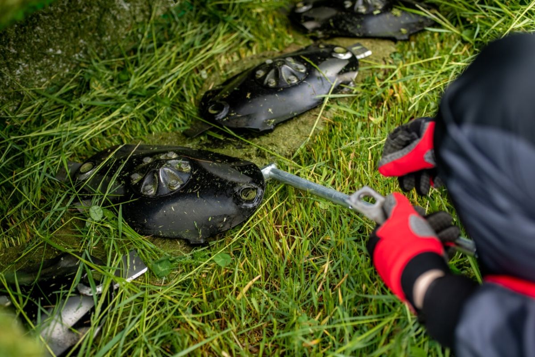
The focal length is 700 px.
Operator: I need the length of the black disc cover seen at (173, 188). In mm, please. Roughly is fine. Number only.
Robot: 348
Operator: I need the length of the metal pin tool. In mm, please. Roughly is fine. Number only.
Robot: 350
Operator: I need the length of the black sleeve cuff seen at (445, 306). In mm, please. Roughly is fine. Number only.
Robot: 90
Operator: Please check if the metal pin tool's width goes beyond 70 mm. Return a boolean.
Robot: false
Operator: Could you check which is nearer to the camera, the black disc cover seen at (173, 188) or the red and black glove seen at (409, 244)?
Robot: red and black glove
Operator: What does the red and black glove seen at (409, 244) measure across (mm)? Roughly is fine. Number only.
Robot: 109
